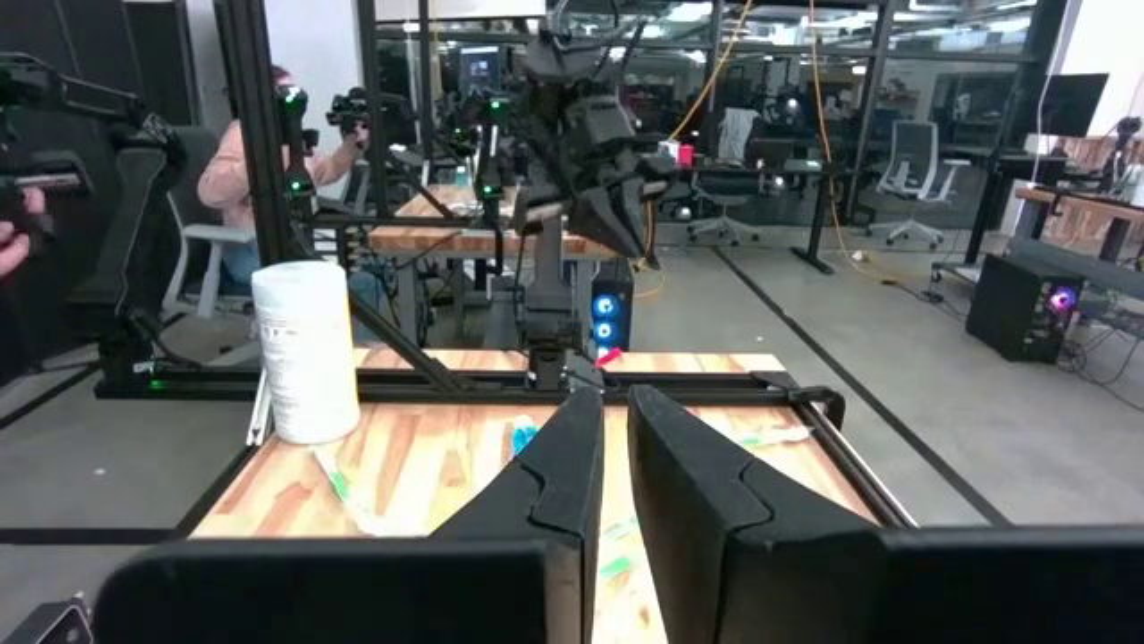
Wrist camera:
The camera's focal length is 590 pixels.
Q1. Longest visible extent of the frosted white cup @ (304, 349)?
A1. 22.6 centimetres.

